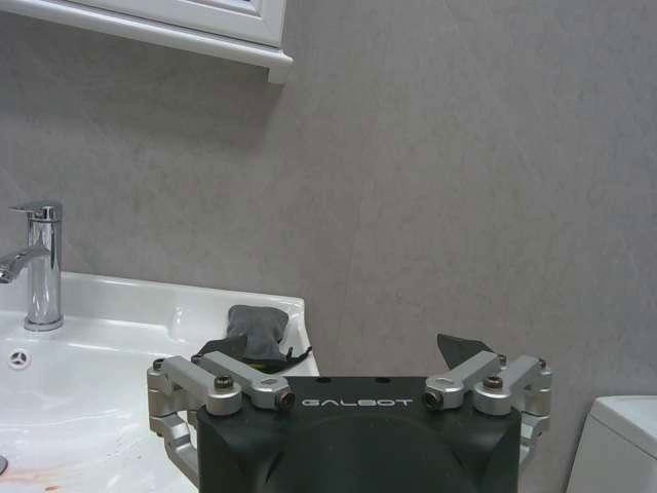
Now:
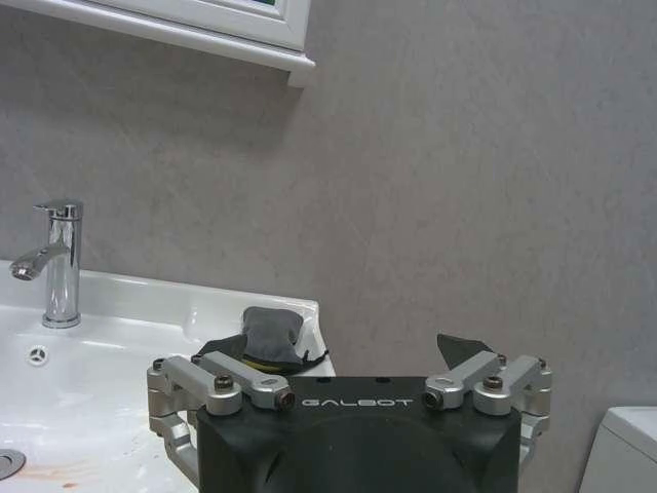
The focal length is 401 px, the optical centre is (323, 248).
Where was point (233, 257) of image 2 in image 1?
[217, 256]
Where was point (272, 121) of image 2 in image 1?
[253, 119]
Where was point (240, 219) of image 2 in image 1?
[223, 217]
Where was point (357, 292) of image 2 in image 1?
[343, 288]
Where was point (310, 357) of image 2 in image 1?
[294, 354]
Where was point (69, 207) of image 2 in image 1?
[47, 209]
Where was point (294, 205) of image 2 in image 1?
[277, 203]
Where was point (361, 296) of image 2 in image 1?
[347, 292]
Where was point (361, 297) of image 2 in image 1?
[347, 293]
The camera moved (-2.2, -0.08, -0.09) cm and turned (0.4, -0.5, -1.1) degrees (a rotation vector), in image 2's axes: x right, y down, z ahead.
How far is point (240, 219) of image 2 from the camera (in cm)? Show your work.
Match in image 1: (223, 217)
Lens distortion: small
With the camera's turn undone = (223, 217) rotated by (-0.4, 0.5, 1.1) degrees = (227, 218)
Parallax in x = 227 - 240 = -13 px
Pixels from centre = 227 - 323 = -96 px
Depth = (focal length * move right - pixels from centre * move ahead) / parallax = (401 * (-2.2) - (-96) * (-0.09)) / (-13) = (-882.2 - 8.64) / (-13) = -890.84 / (-13) = 68.5 cm
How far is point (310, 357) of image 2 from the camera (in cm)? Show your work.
Match in image 1: (294, 354)
Lens distortion: small
With the camera's turn undone = (294, 354) rotated by (-0.4, 0.5, 1.1) degrees = (295, 356)
Parallax in x = 295 - 310 = -15 px
Pixels from centre = 295 - 323 = -28 px
Depth = (focal length * move right - pixels from centre * move ahead) / parallax = (401 * (-2.2) - (-28) * (-0.09)) / (-15) = (-882.2 - 2.52) / (-15) = -884.72 / (-15) = 59.0 cm
